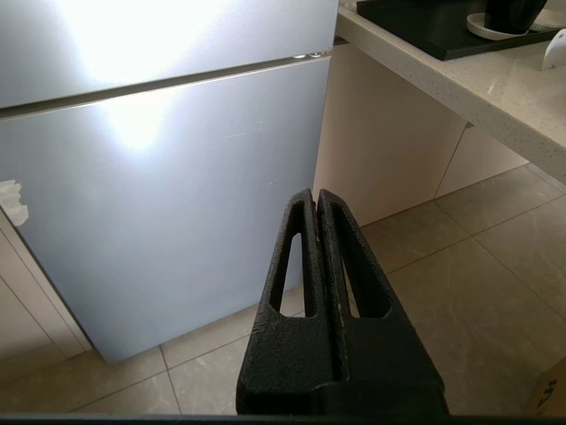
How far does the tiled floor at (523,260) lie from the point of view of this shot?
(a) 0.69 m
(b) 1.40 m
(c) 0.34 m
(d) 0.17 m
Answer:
(b)
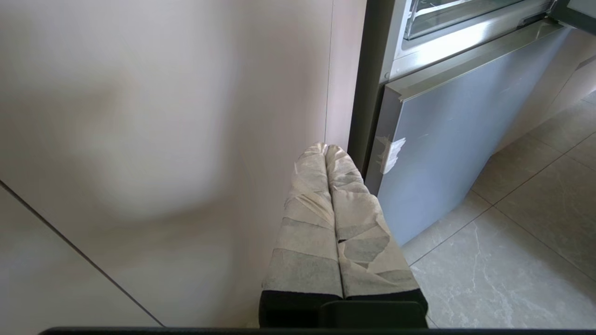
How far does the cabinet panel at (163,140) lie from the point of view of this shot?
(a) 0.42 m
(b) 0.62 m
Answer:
(a)
